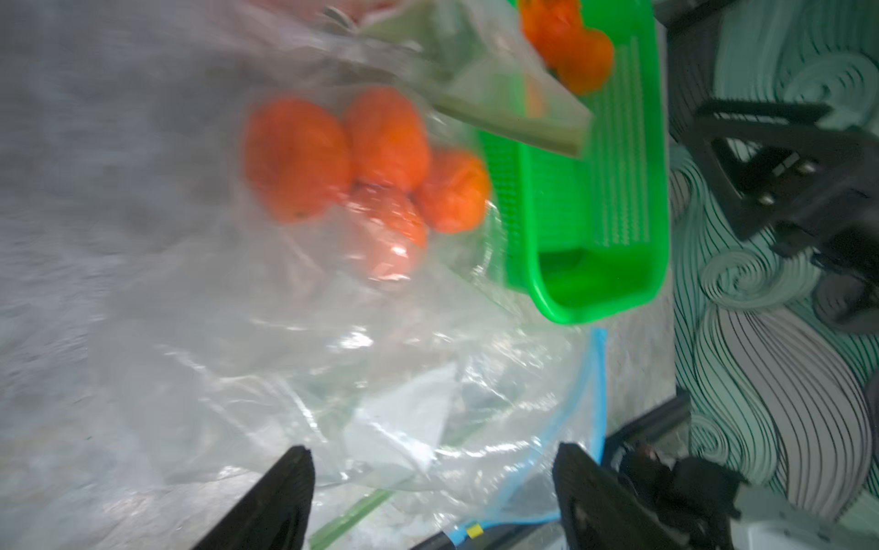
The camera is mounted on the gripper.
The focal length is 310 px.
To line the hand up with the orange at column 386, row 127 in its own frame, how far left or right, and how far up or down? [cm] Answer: Left by 3.5 cm, up by 8.0 cm.
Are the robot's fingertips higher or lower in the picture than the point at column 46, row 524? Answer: Higher.
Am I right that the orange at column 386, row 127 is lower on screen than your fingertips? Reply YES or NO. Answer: NO.
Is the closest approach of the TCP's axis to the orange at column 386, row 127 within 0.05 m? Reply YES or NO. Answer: NO
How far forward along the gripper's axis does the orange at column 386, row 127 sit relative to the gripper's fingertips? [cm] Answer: Approx. 18.3 cm.
